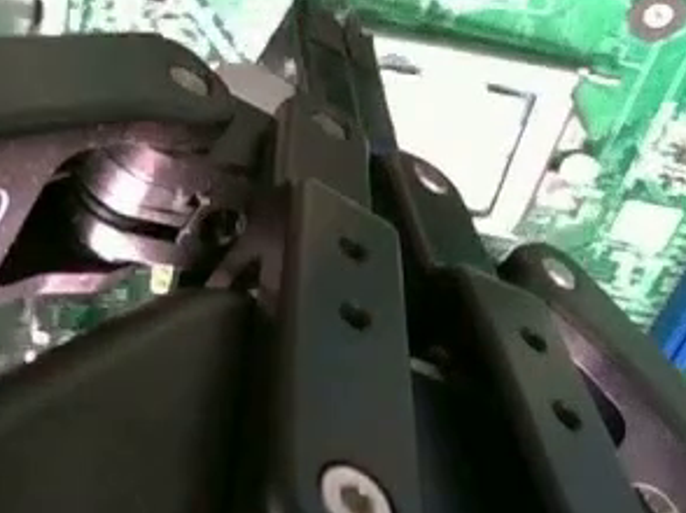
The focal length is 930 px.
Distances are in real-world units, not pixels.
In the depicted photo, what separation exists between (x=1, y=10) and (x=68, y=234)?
0.094 metres

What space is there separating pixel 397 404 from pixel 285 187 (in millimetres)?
35

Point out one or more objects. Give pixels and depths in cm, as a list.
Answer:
- socket (493, 120): 21.0 cm

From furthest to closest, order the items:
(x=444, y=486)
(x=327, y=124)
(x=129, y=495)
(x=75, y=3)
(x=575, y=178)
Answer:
(x=575, y=178), (x=75, y=3), (x=327, y=124), (x=444, y=486), (x=129, y=495)

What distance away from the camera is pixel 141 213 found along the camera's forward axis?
4.63 inches

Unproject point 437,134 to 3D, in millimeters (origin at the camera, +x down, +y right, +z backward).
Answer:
(-28, 21, -212)

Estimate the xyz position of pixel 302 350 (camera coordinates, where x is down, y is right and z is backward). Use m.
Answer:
(0.008, -0.004, -0.082)

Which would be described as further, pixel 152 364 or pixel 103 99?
pixel 103 99

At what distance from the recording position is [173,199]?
0.119m

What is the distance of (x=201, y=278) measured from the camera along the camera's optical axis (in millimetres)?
122

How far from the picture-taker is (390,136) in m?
0.146

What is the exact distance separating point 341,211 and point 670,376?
0.169 feet

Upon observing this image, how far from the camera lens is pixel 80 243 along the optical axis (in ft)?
0.376

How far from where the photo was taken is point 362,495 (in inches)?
2.83

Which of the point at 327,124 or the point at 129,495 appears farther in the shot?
the point at 327,124

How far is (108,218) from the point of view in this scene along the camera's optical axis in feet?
0.380

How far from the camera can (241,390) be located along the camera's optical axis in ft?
0.274
